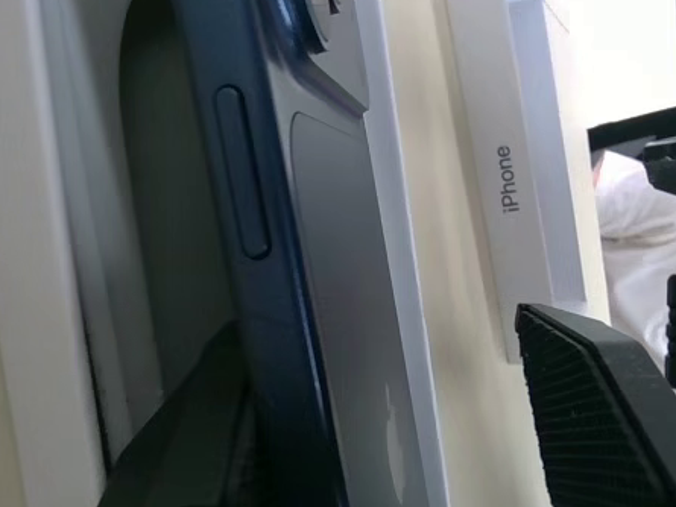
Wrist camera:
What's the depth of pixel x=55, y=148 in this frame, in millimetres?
Looks like 80 mm.

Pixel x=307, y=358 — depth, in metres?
The camera is 0.067 m from pixel x=307, y=358.

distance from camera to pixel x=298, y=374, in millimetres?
I'd say 67 mm.

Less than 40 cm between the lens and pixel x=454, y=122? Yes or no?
Yes

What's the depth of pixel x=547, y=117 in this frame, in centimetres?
The camera is 33.1 cm from pixel x=547, y=117.

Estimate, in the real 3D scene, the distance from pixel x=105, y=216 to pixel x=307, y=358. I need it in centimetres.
Close to 3.9 cm.

